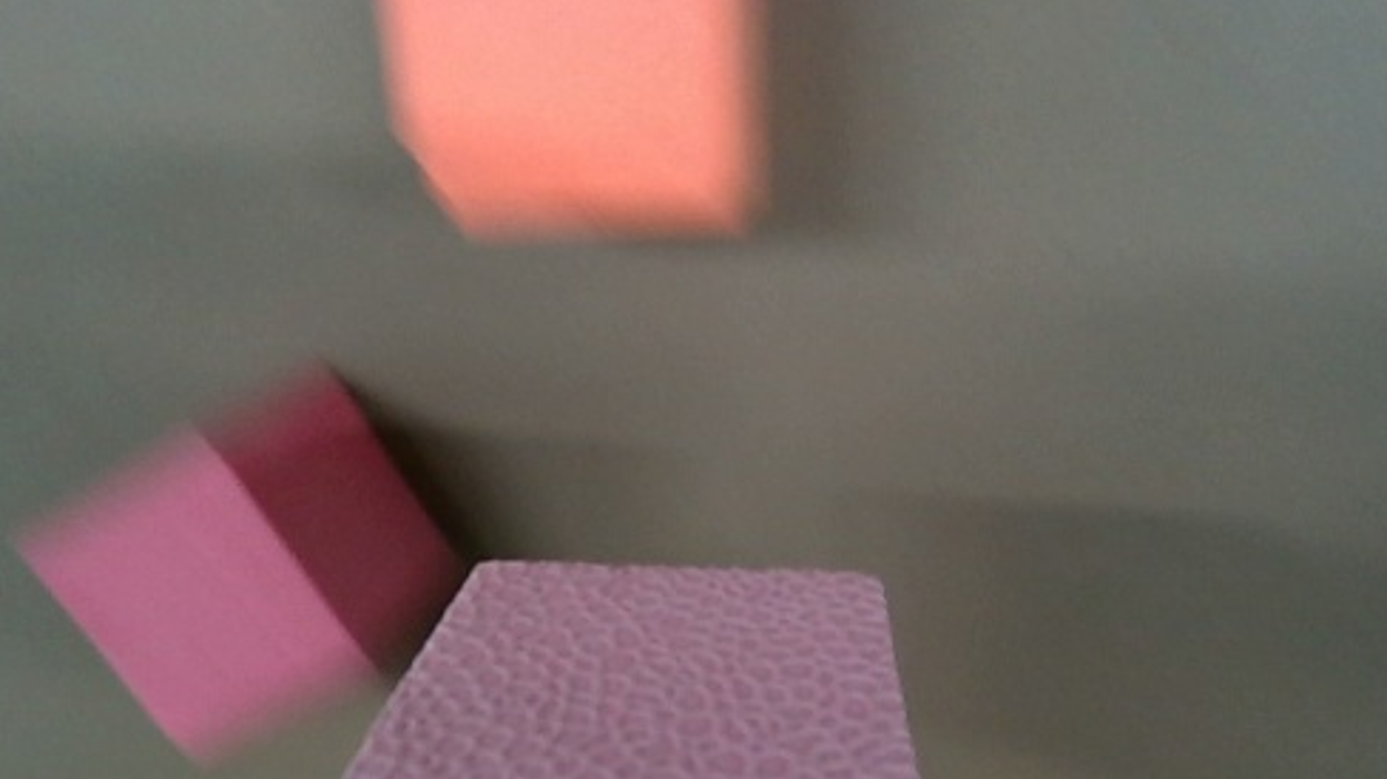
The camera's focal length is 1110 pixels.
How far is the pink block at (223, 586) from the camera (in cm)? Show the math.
True span ≈ 7.9 cm
Edges: (108, 659), (399, 477)
Span in pixels = √((399 - 108)² + (659 - 477)²) = 343 px
Depth = focal length × true span / span in pixels = 1110 × 7.9 / 343 = 25.6 cm
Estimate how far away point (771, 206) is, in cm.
25.4
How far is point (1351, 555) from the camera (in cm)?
27.0
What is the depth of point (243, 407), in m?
0.291
